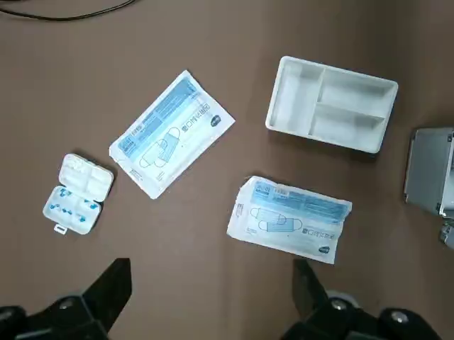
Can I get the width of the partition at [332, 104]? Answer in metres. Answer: Around 0.143 metres.
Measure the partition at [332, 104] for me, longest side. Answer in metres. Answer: Around 0.237 metres.
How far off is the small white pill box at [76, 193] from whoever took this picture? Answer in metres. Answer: Around 0.598 metres.
